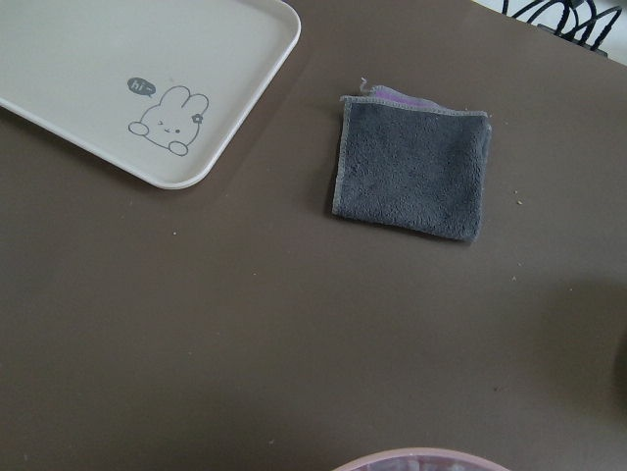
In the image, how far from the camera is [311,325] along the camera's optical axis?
1.144ft

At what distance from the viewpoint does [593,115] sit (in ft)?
1.382

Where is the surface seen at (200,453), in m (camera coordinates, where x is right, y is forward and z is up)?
(-0.080, 0.316, -0.153)

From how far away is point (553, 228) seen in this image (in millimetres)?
382

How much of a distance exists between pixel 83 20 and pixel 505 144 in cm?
41.4

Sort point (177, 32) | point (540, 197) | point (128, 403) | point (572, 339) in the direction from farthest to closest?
1. point (177, 32)
2. point (540, 197)
3. point (572, 339)
4. point (128, 403)

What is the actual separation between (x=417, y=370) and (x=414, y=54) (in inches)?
11.50

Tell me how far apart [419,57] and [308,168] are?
16.1cm

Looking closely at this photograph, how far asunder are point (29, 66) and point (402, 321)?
40.4cm

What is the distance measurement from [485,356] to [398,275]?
89 millimetres

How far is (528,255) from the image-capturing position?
373 mm

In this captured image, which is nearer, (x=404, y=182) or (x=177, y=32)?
(x=404, y=182)

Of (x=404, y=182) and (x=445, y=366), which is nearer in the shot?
(x=445, y=366)

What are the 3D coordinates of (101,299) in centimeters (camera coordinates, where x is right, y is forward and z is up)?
(-16.4, 35.0, -5.1)

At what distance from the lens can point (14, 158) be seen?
38.6cm

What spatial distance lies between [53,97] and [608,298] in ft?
1.655

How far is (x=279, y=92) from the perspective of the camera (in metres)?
0.417

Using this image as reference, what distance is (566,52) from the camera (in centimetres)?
44.5

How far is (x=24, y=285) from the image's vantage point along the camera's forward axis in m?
0.351

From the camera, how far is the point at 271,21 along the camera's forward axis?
44.1 cm

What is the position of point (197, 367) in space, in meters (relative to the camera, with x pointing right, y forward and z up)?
(-0.087, 0.335, -0.099)

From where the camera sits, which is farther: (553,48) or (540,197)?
(553,48)

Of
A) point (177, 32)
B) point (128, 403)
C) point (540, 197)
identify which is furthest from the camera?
point (177, 32)
